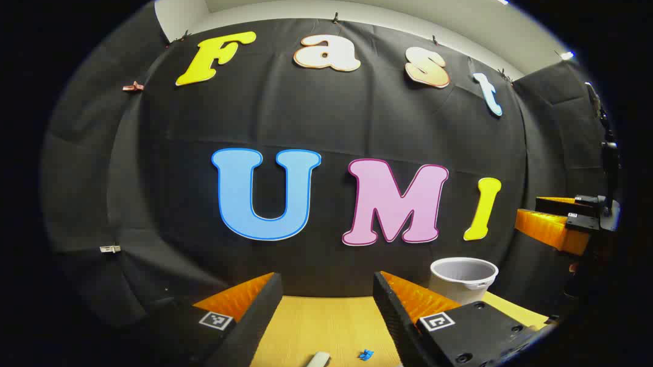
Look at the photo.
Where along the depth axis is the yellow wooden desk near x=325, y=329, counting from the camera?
about 46.0 cm
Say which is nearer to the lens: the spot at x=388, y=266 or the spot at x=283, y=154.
the spot at x=283, y=154
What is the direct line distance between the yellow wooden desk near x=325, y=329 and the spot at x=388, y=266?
about 32.7 cm
